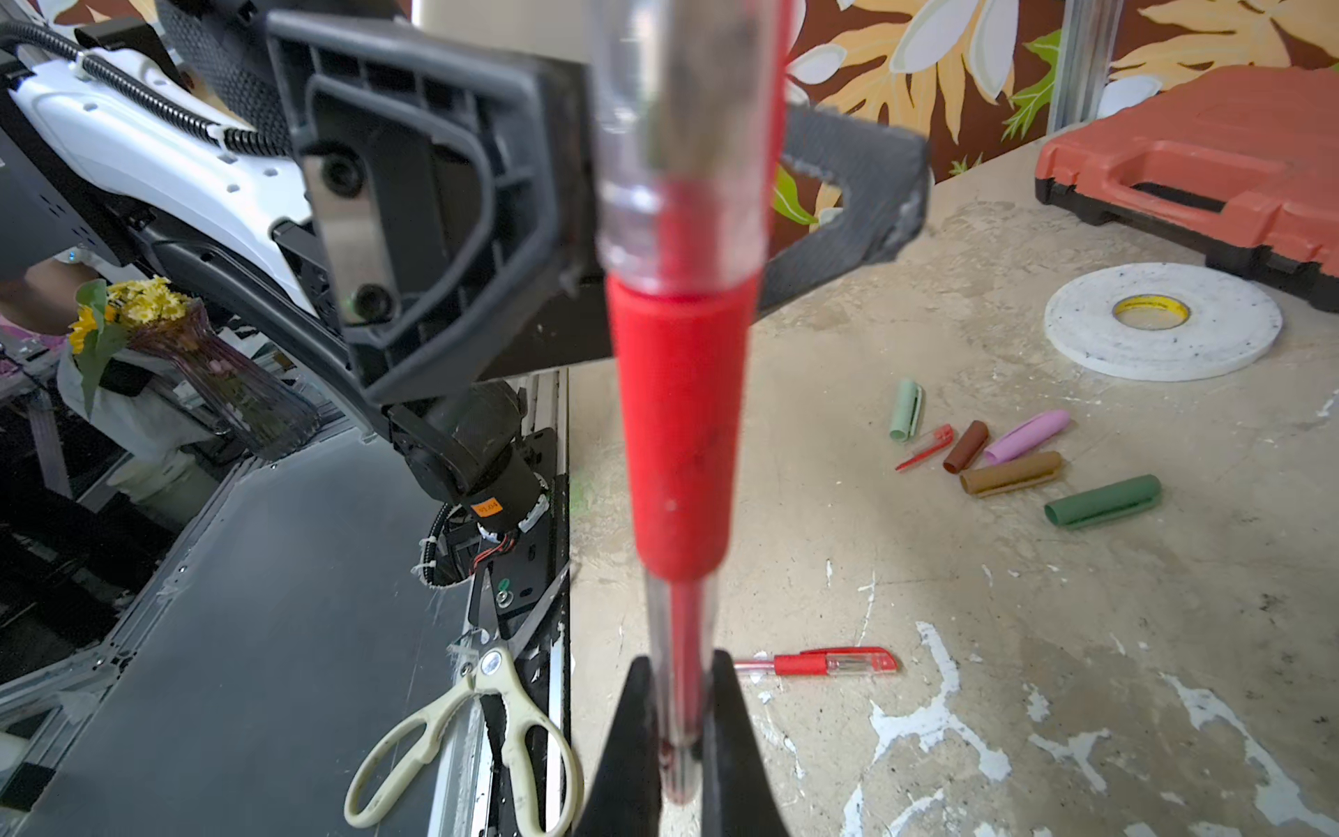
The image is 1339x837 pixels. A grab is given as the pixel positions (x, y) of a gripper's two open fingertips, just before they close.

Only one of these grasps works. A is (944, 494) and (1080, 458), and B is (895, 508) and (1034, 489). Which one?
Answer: A

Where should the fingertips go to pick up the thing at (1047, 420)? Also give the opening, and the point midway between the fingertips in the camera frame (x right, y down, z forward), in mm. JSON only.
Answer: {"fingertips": [[930, 481], [1077, 460]], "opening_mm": 84, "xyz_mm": [218, 34, 308]}

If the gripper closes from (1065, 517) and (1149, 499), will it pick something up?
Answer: No

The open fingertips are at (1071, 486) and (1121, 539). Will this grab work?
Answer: Yes

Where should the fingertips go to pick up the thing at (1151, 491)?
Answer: [[1079, 483], [1129, 536]]

